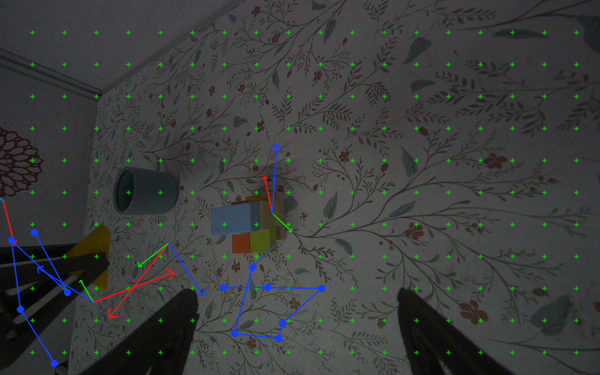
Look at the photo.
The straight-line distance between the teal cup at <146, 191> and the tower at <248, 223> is 239 mm.
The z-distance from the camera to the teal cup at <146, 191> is 347 mm.
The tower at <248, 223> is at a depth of 218 mm.
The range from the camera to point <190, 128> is 404 mm.
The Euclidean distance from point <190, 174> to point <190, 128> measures 85 mm.
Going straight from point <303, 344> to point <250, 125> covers 292 mm.
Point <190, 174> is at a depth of 389 mm.
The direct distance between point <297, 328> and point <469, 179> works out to 243 mm.
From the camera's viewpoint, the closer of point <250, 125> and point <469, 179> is point <469, 179>.
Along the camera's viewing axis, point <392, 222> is 222 mm out.
